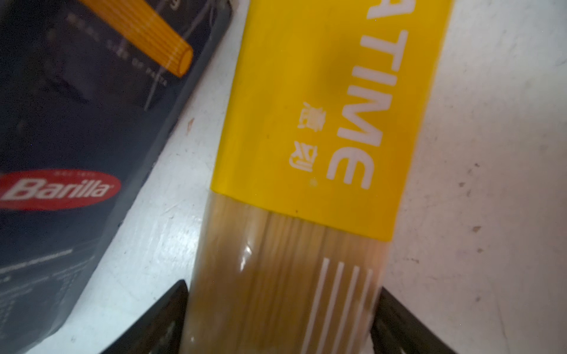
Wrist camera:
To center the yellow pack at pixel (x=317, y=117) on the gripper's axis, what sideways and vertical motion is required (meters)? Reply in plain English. To center the yellow pack at pixel (x=317, y=117) on the tool axis, the gripper moves 0.017 meters right and 0.074 meters up.
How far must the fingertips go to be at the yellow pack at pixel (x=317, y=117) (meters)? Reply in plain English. From the fingertips, the distance to the yellow pack at pixel (x=317, y=117) comes to 0.076 meters.
